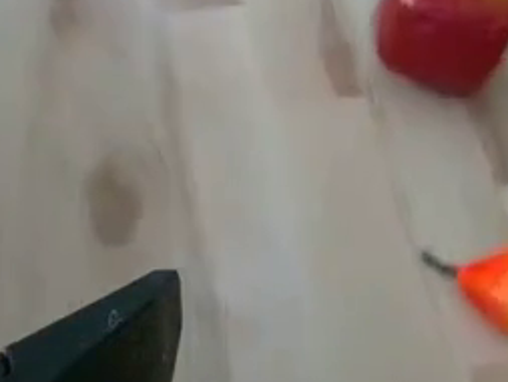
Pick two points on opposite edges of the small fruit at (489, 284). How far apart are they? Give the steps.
True size ≈ 2.7 cm
Endpoints: (487, 256), (494, 330)
Size in pixels = √((494 − 487)² + (330 − 256)²) = 74 px
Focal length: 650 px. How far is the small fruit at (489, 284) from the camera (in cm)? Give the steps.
Distance = focal length × true size ÷ size in pixels = 650 × 2.7 ÷ 74 = 23.7 cm
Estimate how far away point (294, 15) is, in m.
0.316
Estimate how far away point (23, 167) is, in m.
0.263
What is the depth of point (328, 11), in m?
0.319
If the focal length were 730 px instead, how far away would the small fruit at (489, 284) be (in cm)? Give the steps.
Distance = focal length × true size ÷ size in pixels = 730 × 2.7 ÷ 74 = 26.6 cm
